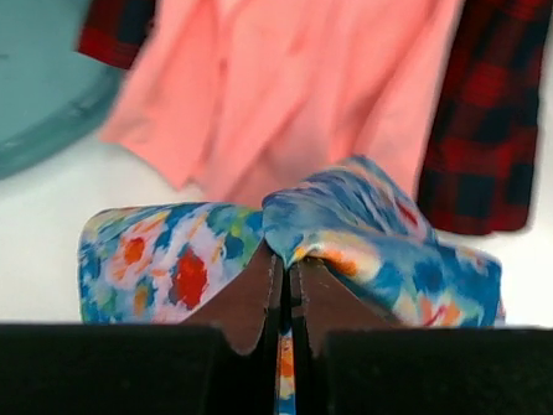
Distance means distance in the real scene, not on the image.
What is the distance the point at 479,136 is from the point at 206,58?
0.862 feet

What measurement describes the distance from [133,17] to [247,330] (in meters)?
0.427

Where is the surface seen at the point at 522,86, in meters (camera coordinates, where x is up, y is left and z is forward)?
(0.108, -0.218, 0.412)

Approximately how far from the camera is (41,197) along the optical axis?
1.690 feet

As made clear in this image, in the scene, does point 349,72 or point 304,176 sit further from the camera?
point 304,176

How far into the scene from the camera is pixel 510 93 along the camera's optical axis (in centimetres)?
41.2

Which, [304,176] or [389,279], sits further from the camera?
[304,176]

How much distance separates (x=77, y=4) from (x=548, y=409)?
2.066ft

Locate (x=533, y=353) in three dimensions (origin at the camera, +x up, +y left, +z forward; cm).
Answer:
(-1.0, -1.8, 3.3)

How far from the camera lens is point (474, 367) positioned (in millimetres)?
32

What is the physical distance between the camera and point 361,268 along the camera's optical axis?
0.123m

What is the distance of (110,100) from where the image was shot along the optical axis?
0.475 metres

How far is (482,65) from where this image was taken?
389 millimetres

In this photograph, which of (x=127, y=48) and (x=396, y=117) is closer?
(x=396, y=117)

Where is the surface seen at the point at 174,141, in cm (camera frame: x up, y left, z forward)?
(6.7, 10.3, 49.0)

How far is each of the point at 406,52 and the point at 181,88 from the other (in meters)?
0.217

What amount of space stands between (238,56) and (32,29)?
0.990 ft

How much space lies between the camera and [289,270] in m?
0.114

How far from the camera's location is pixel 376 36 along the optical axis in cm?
35.5

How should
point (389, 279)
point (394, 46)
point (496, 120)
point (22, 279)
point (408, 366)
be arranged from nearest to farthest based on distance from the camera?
point (408, 366) → point (389, 279) → point (394, 46) → point (496, 120) → point (22, 279)

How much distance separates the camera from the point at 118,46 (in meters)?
0.450

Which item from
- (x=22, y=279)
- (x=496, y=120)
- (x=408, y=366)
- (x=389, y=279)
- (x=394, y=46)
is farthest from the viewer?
(x=22, y=279)

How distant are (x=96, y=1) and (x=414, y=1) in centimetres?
28.7
